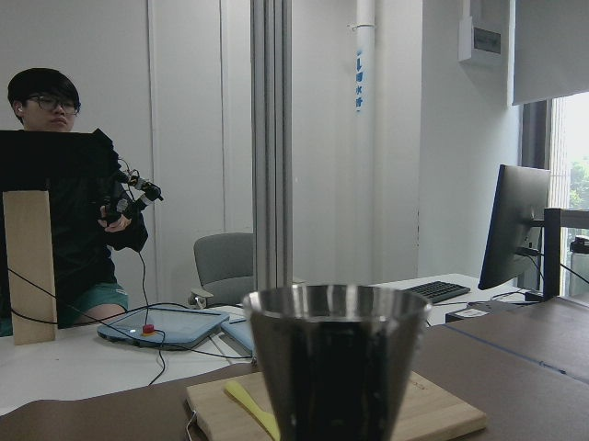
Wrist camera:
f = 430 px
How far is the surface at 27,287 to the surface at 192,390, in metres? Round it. approximately 0.74 m
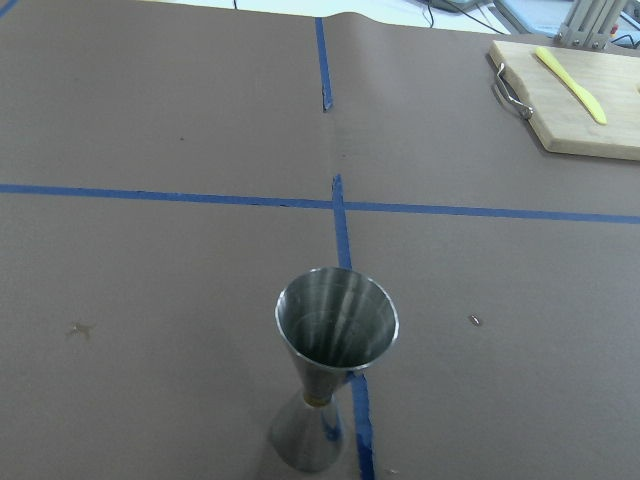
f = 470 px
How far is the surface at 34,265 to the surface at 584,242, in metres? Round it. approximately 0.44 m
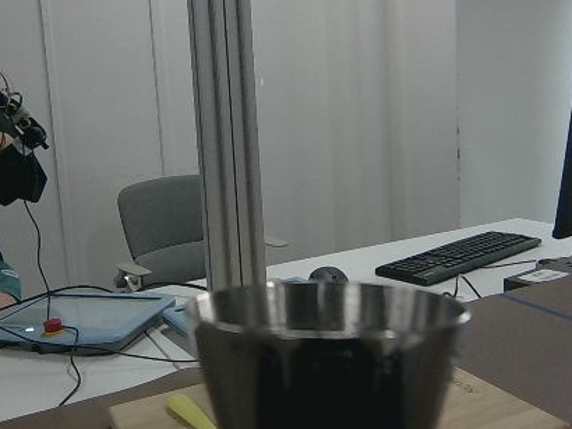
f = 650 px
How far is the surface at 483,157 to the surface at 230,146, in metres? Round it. approximately 2.11 m
